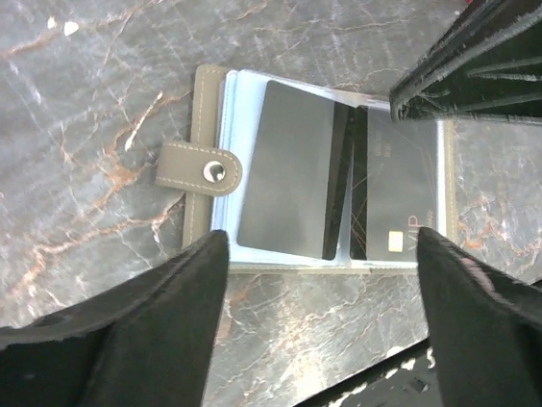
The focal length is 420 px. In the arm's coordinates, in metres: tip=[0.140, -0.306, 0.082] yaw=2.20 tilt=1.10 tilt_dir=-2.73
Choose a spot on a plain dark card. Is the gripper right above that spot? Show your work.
Plain dark card: pixel (295, 174)
Spot straight below the gripper: (273, 245)
Offset right in the picture ≈ 0.011 m
Offset up in the picture ≈ 0.037 m
Picture right, in the arm's axes = (cos(yaw), sin(yaw)) = (cos(2.20), sin(2.20)) = (-0.589, 0.808)
Picture up, in the arm's axes = (-sin(yaw), cos(yaw)) = (-0.808, -0.589)
Move = offset right × picture right + offset up × picture up = 0.011 × (-0.589, 0.808) + 0.037 × (-0.808, -0.589) = (-0.036, -0.013) m
Target = tip + move = (0.140, -0.306) + (-0.036, -0.013) = (0.104, -0.319) m
Distance to move = √((-0.036)² + (-0.013)²) = 0.038 m
Lined up (within 0.02 m)? 0.038 ≥ 0.02, so no
